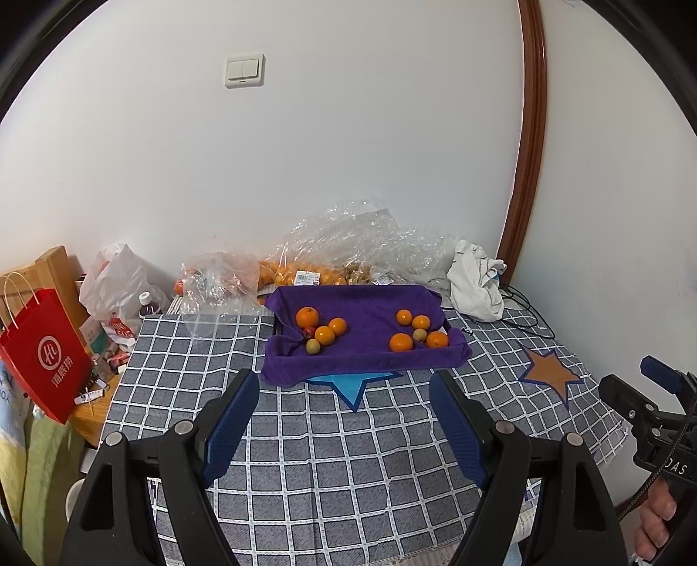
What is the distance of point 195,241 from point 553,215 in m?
1.00

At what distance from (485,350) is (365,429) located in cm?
29.3

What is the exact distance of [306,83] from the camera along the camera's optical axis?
0.46 metres

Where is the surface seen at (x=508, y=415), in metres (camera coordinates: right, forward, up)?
(0.264, 0.343, -0.182)

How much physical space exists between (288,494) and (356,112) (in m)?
0.73

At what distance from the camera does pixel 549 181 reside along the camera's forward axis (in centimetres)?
55.2

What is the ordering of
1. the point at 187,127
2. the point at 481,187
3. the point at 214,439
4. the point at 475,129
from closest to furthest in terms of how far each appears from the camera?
1. the point at 214,439
2. the point at 187,127
3. the point at 475,129
4. the point at 481,187

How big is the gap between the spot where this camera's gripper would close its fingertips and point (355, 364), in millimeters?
290

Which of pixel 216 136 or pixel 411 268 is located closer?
pixel 216 136

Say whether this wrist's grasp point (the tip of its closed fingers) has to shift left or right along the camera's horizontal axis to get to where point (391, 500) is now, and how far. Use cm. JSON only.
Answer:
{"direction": "right", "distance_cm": 5.7}

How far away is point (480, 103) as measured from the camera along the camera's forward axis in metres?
0.52

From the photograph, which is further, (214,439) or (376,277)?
(376,277)

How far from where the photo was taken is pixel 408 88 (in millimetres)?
490

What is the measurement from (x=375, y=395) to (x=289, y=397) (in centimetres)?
13.0

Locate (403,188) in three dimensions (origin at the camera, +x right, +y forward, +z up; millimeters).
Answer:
(154, 641, 297)

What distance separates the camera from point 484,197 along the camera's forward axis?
2.243 feet

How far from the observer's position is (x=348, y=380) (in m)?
0.41

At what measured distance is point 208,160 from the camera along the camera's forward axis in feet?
1.68

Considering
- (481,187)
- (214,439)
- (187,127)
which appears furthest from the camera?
(481,187)

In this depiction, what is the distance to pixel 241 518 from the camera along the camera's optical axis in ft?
0.70

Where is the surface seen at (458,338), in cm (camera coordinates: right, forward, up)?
(21.1, 45.8, -6.6)

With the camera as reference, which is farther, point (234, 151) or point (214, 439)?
point (234, 151)

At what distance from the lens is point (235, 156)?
52.5 centimetres

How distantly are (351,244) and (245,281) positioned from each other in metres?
0.28

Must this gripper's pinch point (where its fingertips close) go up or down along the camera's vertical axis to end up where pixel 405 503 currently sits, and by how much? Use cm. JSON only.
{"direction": "down", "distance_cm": 20.7}

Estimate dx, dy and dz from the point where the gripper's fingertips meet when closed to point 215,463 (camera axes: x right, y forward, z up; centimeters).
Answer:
(-3.9, -6.6, -1.5)

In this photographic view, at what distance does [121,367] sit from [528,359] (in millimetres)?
1018
